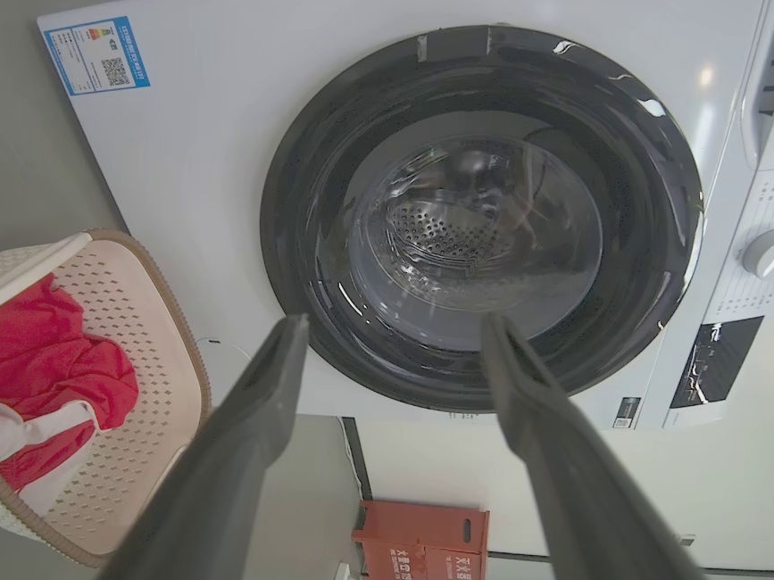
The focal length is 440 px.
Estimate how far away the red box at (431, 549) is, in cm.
167.7
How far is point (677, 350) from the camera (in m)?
0.568
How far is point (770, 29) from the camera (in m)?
0.380
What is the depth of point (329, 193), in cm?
51.2
